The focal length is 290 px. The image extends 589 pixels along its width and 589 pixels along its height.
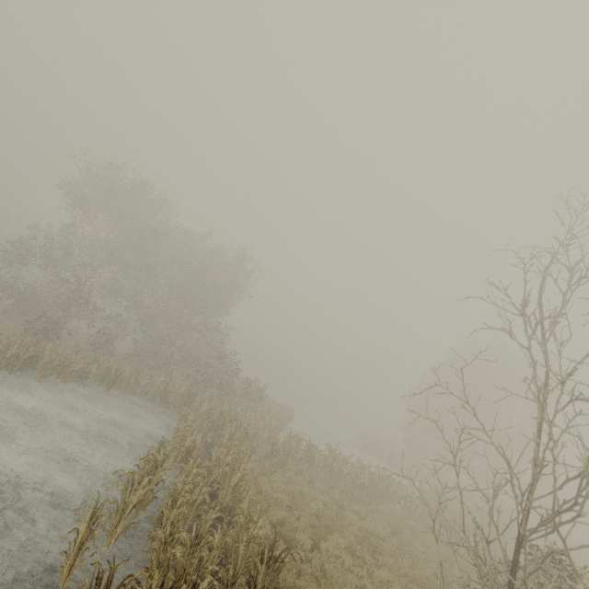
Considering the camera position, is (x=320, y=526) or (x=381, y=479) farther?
(x=381, y=479)

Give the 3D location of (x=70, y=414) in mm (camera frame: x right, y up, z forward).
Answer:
(-9660, -5177, 12695)

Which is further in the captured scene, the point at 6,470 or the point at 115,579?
the point at 6,470

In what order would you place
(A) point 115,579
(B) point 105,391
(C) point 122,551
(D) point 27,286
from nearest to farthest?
(A) point 115,579, (C) point 122,551, (B) point 105,391, (D) point 27,286

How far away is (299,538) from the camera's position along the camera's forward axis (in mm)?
9070

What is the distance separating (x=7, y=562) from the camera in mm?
5414

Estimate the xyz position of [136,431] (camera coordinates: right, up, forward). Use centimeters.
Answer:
(-737, -638, 1376)

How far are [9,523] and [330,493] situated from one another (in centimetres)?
1297

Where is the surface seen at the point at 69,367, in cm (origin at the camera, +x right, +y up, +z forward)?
(-1238, -403, 1620)

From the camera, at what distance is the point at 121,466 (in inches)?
402

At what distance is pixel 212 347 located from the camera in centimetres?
3028

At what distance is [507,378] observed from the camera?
1314 inches

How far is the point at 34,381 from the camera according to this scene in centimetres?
1474

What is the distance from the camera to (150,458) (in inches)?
314

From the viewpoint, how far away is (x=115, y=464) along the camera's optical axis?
1018 centimetres

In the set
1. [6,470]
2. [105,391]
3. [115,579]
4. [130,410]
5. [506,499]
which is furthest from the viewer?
[506,499]

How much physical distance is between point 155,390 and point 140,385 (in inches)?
64.5

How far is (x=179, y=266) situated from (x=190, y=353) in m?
8.98

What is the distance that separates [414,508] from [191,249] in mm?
28738

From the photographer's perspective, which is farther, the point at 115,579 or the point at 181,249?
the point at 181,249
